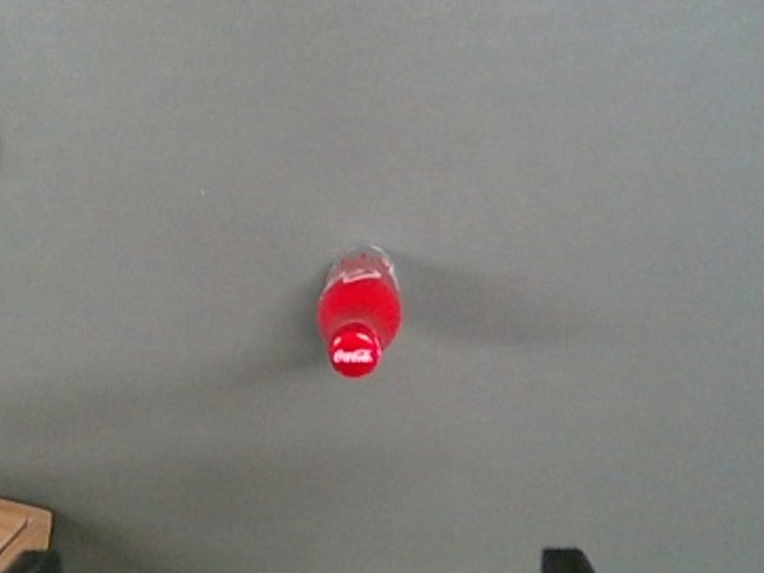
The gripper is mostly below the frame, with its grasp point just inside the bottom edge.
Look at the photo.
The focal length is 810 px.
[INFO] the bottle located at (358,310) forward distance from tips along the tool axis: 30.8 cm.
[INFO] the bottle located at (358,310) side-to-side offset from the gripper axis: Right: 1.6 cm.
